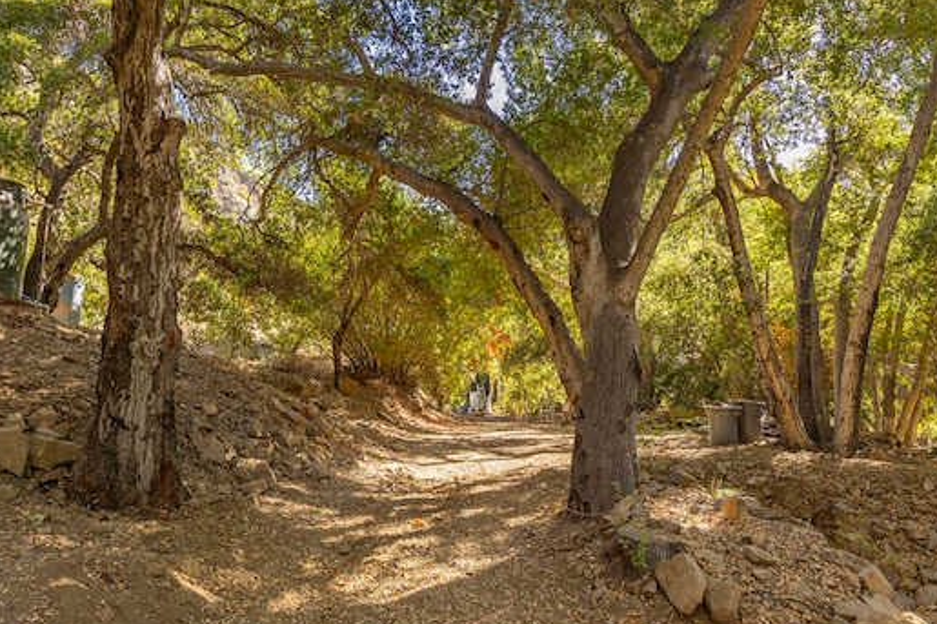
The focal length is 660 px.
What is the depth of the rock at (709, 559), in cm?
423.0
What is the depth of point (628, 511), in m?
4.83
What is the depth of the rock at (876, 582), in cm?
435.2
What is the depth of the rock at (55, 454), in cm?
482.0
